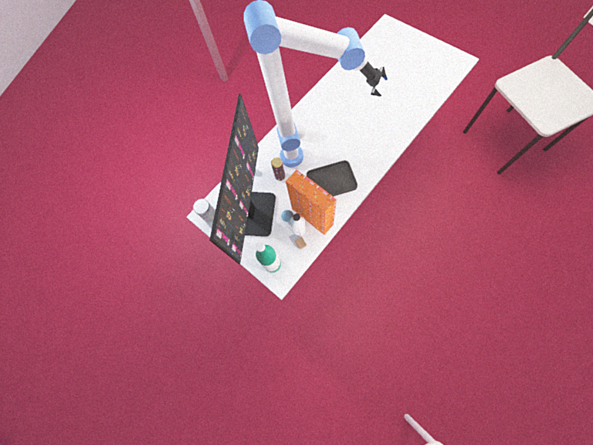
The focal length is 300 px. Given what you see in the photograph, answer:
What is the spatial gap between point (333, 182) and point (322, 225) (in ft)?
0.932

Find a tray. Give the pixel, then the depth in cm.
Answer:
(334, 178), 143.8 cm

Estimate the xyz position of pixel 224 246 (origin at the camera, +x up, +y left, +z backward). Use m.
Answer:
(-0.077, 0.238, -0.989)

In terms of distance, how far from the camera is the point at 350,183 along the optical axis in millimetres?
1422

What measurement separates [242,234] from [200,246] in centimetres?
97.6

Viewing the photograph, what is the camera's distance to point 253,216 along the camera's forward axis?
1.390m

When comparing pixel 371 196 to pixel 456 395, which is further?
pixel 371 196

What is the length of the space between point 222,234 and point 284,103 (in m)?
0.529

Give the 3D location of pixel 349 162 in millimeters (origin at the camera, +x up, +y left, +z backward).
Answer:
(289, -255, -1448)

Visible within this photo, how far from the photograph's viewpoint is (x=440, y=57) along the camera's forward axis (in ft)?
5.381

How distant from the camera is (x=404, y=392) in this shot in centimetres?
166.2

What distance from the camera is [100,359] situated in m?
1.845

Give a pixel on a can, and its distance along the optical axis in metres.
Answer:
[278, 168], 1.348 metres

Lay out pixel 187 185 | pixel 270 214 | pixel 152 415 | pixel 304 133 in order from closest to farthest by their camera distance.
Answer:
pixel 270 214, pixel 304 133, pixel 152 415, pixel 187 185

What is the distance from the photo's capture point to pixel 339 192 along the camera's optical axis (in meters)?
1.399

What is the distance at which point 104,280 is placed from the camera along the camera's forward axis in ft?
6.615

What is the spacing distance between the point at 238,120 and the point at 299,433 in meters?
1.635

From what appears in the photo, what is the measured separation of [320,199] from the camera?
3.610ft

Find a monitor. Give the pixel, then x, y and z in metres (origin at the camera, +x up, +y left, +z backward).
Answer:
(240,191), at (0.115, 0.210, -1.128)

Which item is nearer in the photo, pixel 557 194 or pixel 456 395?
pixel 456 395
